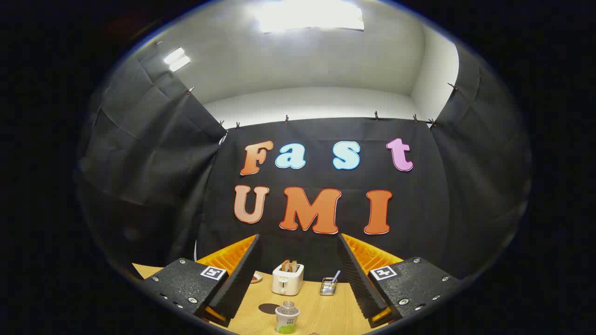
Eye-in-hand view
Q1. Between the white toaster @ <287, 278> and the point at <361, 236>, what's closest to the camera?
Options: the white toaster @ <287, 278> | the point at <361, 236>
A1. the white toaster @ <287, 278>

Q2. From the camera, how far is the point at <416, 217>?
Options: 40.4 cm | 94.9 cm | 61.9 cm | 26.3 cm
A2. 61.9 cm

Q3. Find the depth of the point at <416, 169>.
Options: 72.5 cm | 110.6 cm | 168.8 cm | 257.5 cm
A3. 72.5 cm

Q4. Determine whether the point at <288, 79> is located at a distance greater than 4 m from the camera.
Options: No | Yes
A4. No

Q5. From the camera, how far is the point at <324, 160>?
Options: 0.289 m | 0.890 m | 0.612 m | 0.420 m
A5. 0.890 m

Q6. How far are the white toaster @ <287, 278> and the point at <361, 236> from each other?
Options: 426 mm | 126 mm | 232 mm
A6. 426 mm

